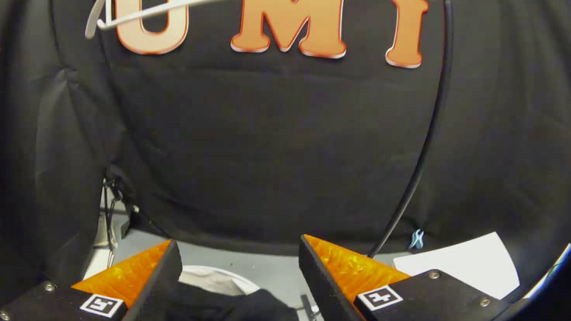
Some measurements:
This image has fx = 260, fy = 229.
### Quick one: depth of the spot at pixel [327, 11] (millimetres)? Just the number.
679

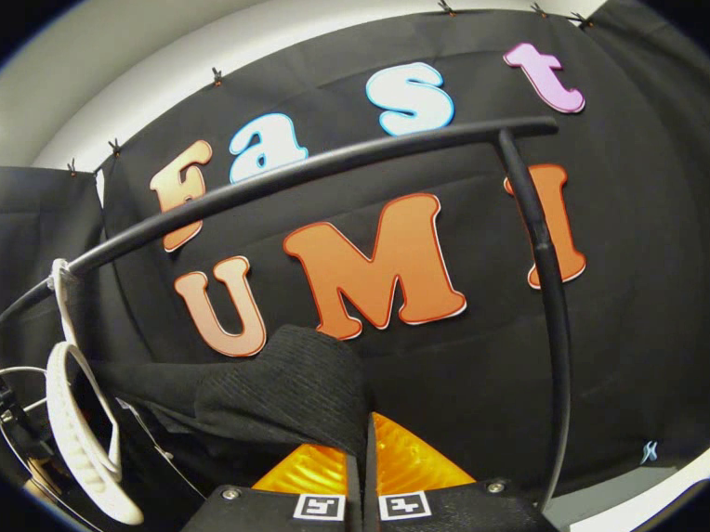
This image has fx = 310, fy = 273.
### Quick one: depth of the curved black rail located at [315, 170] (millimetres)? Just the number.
196

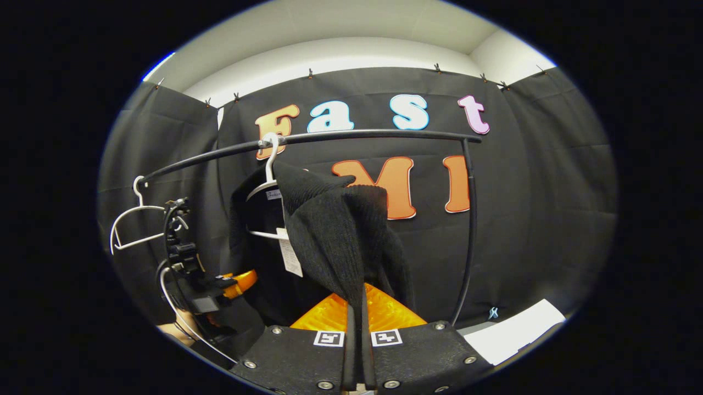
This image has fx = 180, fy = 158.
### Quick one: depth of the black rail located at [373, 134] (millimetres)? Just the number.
307

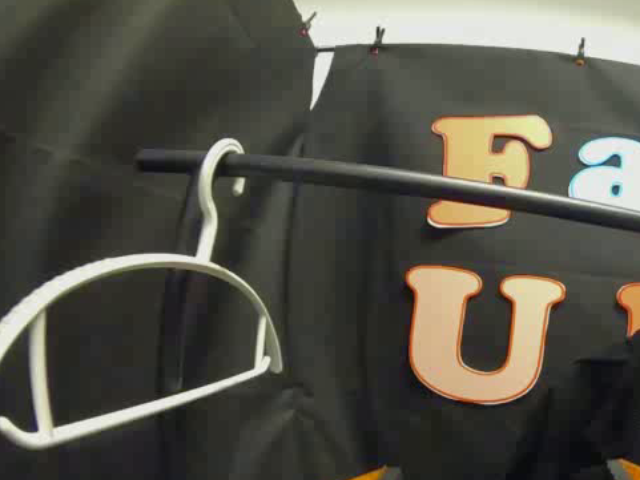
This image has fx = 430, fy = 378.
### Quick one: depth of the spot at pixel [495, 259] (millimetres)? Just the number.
807

